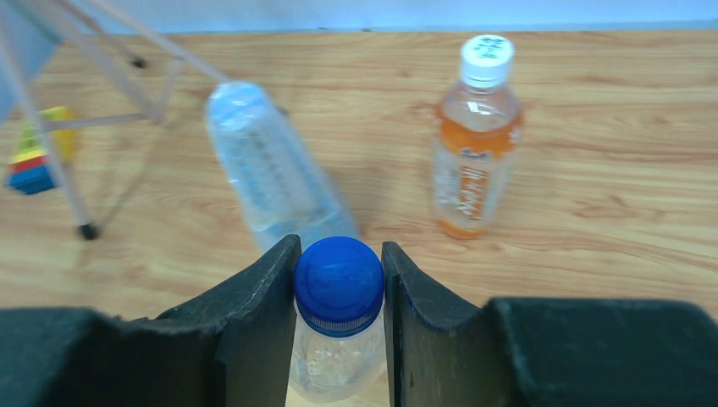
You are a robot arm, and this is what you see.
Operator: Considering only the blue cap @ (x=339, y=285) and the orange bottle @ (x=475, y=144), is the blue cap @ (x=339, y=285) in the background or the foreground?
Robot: The foreground
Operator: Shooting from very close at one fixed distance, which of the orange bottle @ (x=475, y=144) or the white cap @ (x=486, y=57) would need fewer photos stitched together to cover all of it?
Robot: The white cap
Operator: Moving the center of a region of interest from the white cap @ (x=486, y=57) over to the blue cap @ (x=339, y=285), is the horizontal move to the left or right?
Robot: Left
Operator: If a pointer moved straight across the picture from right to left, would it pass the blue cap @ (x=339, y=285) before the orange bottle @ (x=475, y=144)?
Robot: No
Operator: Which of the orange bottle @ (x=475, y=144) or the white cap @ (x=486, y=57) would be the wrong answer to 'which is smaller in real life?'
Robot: The orange bottle
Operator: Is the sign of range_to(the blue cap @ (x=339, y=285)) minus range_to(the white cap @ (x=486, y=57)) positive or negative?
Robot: Negative
